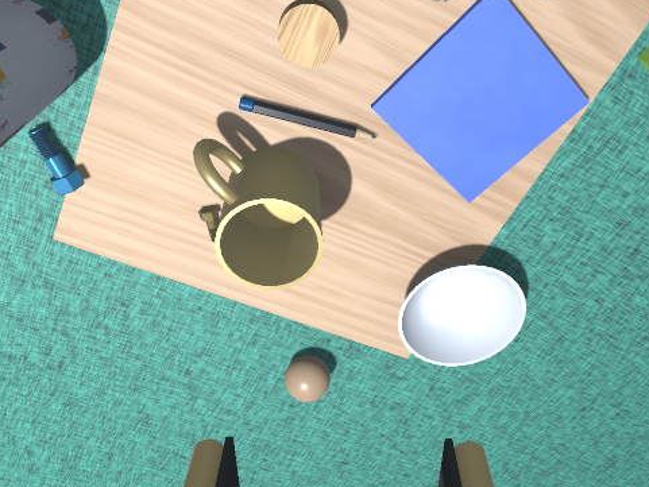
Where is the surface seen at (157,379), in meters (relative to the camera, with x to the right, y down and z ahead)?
(-0.152, 0.124, 0.525)

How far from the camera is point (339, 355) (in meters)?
0.519

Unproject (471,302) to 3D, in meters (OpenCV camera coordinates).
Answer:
(0.126, 0.051, 0.489)

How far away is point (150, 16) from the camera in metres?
0.361

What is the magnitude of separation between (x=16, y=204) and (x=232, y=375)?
0.755 ft

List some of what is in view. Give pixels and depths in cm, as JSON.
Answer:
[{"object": "pencil", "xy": [302, 118], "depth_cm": 39.2}, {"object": "mug", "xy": [265, 230], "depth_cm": 43.7}, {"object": "tile", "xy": [481, 96], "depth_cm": 39.0}, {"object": "bolt", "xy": [209, 219], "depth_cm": 42.6}, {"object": "cylinder", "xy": [308, 33], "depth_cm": 34.9}, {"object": "bowl", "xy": [462, 314], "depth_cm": 49.5}]

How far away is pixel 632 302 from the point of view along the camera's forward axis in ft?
1.646

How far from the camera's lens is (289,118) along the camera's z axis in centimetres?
39.1

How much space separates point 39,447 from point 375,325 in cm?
35.1

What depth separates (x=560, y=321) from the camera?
0.510 m

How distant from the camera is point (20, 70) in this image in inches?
11.70

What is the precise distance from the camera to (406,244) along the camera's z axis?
0.460 m

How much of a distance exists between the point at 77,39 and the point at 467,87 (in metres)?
0.257

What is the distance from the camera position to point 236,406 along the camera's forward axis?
54.8 centimetres
